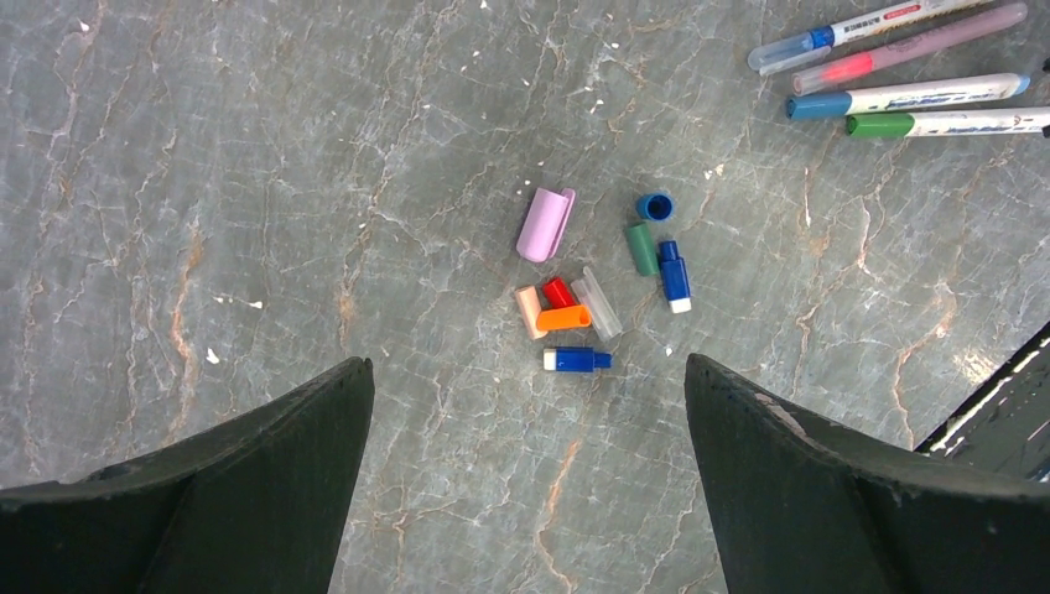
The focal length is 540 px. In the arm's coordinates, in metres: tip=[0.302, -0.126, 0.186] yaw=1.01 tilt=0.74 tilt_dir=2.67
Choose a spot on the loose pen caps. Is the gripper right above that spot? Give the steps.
Loose pen caps: pixel (564, 318)
Spot straight below the gripper: (551, 288)
Error right in the image: about 0.008 m
Error up in the image: about -0.016 m
Image right, in the arm's axes = (cos(yaw), sin(yaw)) = (cos(1.01), sin(1.01)) = (0.532, 0.847)
Image up, in the arm's axes = (-sin(yaw), cos(yaw)) = (-0.847, 0.532)
Move = error right * image right + error up * image up = 0.008 * (0.532, 0.847) + (-0.016) * (-0.847, 0.532) = (0.018, -0.002) m
Target = tip + move = (0.302, -0.126) + (0.018, -0.002) = (0.320, -0.128) m
Length of the move = sqrt(0.018^2 + (-0.002)^2) = 0.018 m
Lined up (within 0.02 m)? 0.018 < 0.02, so yes
